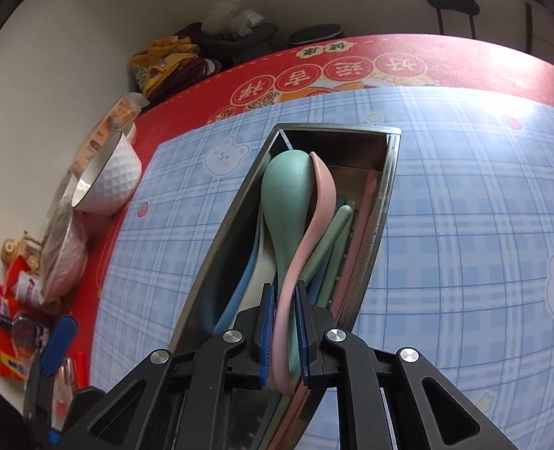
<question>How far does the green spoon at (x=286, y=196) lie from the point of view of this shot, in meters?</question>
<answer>0.14 m</answer>
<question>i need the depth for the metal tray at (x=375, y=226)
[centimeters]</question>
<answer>11 cm</answer>
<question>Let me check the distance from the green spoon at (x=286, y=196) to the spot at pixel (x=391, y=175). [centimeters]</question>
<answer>6 cm</answer>
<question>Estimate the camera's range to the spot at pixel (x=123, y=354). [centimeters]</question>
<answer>19 cm</answer>
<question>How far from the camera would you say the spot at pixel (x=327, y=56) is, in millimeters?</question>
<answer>287 mm</answer>
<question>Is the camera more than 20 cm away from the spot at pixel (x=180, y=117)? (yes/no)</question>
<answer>yes</answer>
